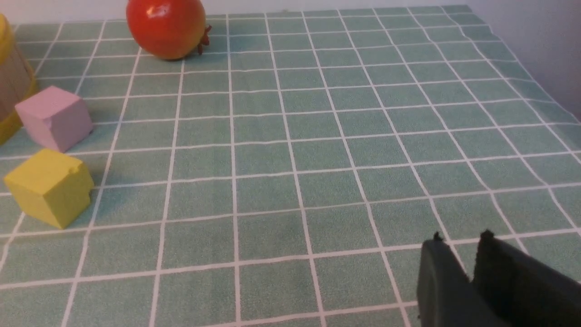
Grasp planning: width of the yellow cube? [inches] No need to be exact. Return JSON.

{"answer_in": 2}

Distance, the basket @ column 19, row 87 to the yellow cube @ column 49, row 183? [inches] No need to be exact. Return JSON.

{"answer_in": 6}

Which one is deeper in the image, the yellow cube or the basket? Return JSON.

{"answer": "basket"}

